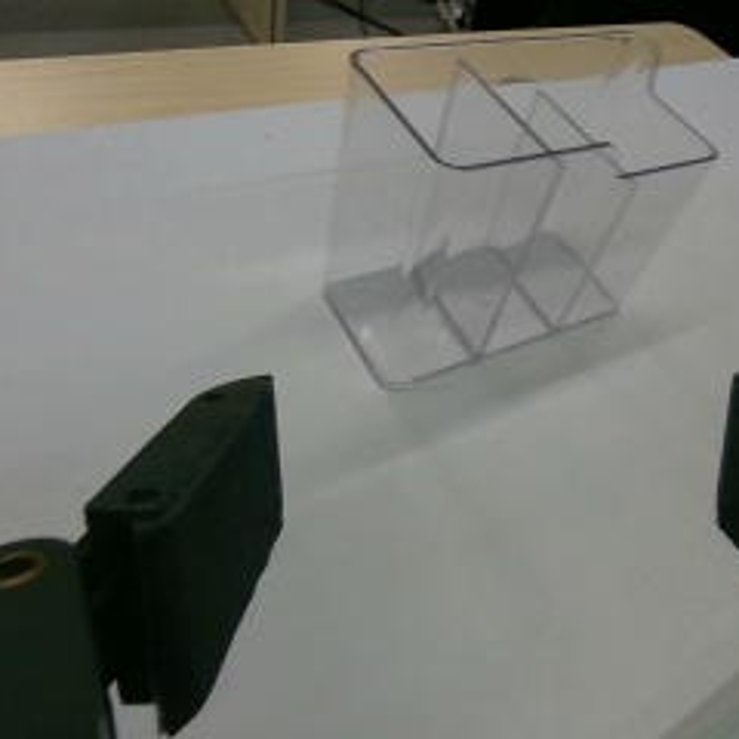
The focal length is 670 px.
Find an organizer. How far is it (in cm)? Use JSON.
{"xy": [506, 232], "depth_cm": 21.2}
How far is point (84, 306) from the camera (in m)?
0.248
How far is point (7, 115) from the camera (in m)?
0.332
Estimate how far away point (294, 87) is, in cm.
40.5
